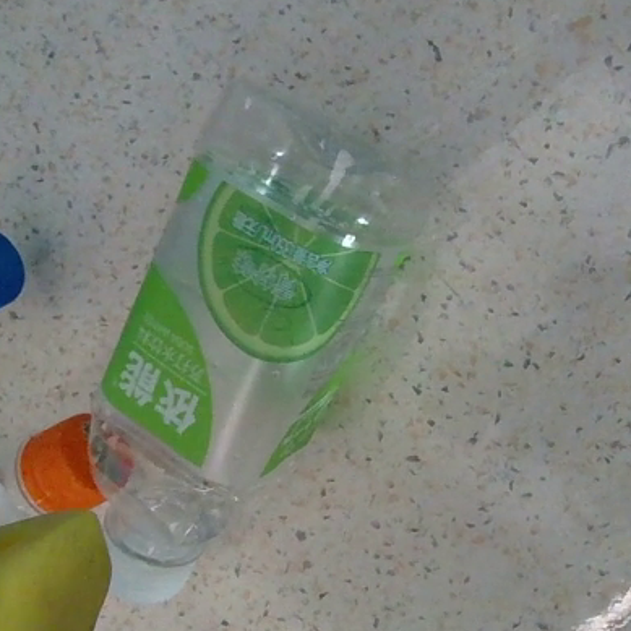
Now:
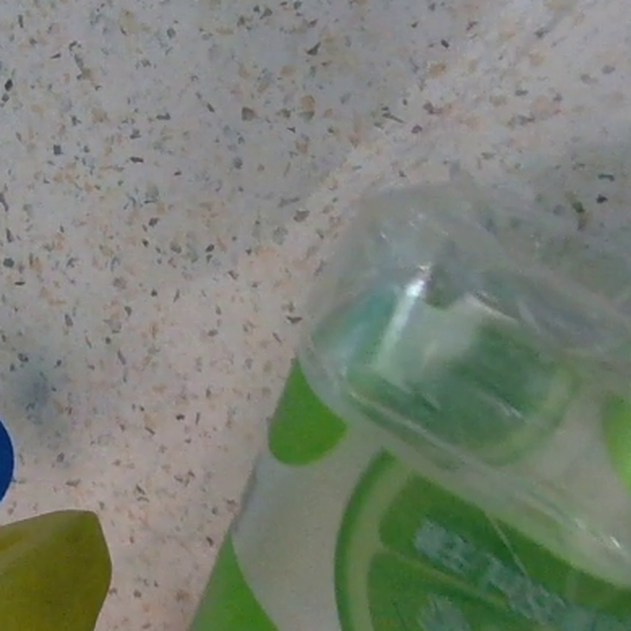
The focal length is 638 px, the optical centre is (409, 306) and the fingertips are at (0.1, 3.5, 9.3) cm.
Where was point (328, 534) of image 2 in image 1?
[197, 228]
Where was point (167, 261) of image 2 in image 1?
[138, 165]
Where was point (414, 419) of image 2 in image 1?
[237, 162]
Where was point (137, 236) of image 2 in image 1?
[121, 149]
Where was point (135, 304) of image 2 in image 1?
[115, 192]
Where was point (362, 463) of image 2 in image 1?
[214, 189]
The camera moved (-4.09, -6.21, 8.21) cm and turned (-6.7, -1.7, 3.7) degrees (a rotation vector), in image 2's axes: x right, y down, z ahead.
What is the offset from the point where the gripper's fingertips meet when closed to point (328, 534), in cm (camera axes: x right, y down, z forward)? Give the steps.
Match in image 1: (197, 228)
Lens distortion: small
With the camera's turn undone = (197, 228) rotated by (6.7, 1.7, -3.7) degrees = (207, 166)
Parallax in y = 166 - 534 = -368 px
Pixels from centre = 166 - 306 = -140 px
Depth = (focal length * move down - pixels from centre * move ahead) / parallax = (638 * (-6.21) - (-140) * 8.21) / (-368) = (-3961.98 - (-1149.4)) / (-368) = -2812.58 / (-368) = 7.6 cm
Right of the camera = (x - centre x) * depth / focal length = (328 - 409) * 7.6 / 638 = -1.0 cm
Down from the camera = (y - centre y) * depth / focal length = (534 - 306) * 7.6 / 638 = 2.7 cm
From the fingertips = (right, down, depth) - fingertips = (-1.0, 2.7, 7.6) - (0.1, 3.5, 9.3) = (-1.1, -0.8, -1.7) cm
Between the fingers? maybe
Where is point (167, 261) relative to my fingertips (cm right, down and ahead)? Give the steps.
Match in image 1: (138, 165)
Lens distortion: small
With the camera's turn undone = (138, 165) rotated by (6.7, 1.7, -3.7) degrees = (141, 104)
Parallax in y = 104 - 261 = -157 px
Pixels from centre = 104 - 306 = -202 px
Depth = (focal length * move down - pixels from centre * move ahead) / parallax = (638 * (-6.21) - (-202) * 8.21) / (-157) = (-3961.98 - (-1658.42)) / (-157) = -2303.56 / (-157) = 14.7 cm
Right of the camera = (x - centre x) * depth / focal length = (167 - 409) * 14.7 / 638 = -5.6 cm
Down from the camera = (y - centre y) * depth / focal length = (261 - 306) * 14.7 / 638 = -1.0 cm
From the fingertips = (right, down, depth) - fingertips = (-5.6, -1.0, 14.7) - (0.1, 3.5, 9.3) = (-5.7, -4.5, 5.4) cm
Between the fingers? no
